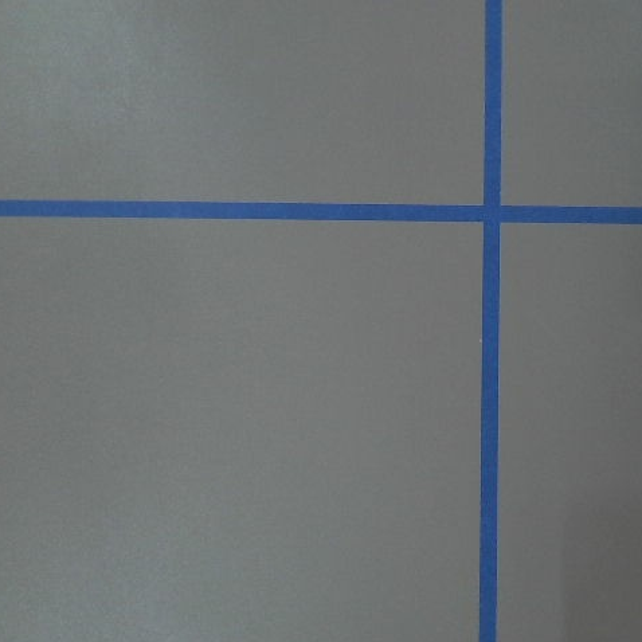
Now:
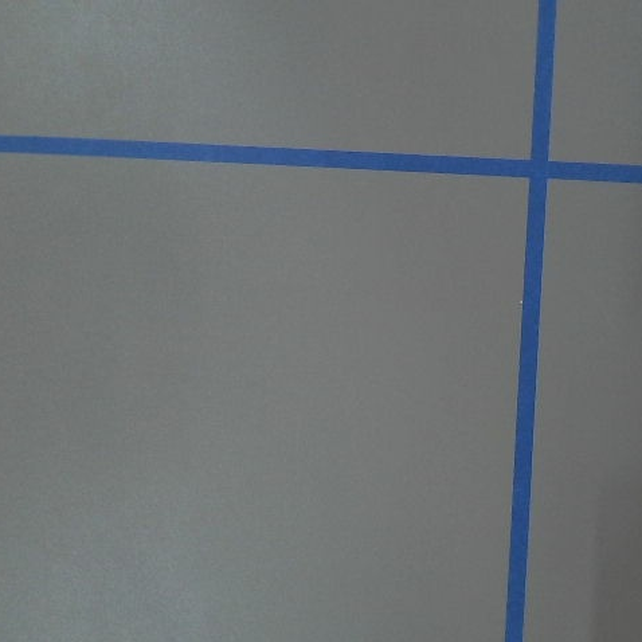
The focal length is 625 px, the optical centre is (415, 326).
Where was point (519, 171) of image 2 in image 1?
[473, 216]
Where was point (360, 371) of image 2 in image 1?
[329, 413]
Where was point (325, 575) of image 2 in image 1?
[302, 613]
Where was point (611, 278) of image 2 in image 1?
[565, 315]
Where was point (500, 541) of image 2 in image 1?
[470, 573]
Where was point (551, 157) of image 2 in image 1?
[503, 202]
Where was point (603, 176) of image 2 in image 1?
[553, 218]
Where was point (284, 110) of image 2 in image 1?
[247, 167]
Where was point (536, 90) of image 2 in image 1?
[486, 139]
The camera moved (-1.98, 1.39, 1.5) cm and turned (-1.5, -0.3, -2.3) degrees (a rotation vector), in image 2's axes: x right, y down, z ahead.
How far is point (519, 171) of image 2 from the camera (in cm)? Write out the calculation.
In image 1: (473, 216)
Lens distortion: small
With the camera's turn undone = (473, 216) rotated by (1.5, 0.3, 2.3) degrees = (481, 201)
Disparity in x = 481 - 519 = -38 px
Pixels from centre = 481 - 415 = 66 px
Depth = (focal length * move right - pixels from centre * move ahead) / disparity = (625 * (-1.98) - 66 * 1.5) / (-38) = (-1237.5 - 99) / (-38) = -1336.5 / (-38) = 35.2 cm
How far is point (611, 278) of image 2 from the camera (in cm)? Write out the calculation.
In image 1: (565, 315)
Lens distortion: small
With the camera's turn undone = (565, 315) rotated by (1.5, 0.3, 2.3) degrees = (569, 305)
Disparity in x = 569 - 611 = -42 px
Pixels from centre = 569 - 415 = 154 px
Depth = (focal length * move right - pixels from centre * move ahead) / disparity = (625 * (-1.98) - 154 * 1.5) / (-42) = (-1237.5 - 231) / (-42) = -1468.5 / (-42) = 35.0 cm
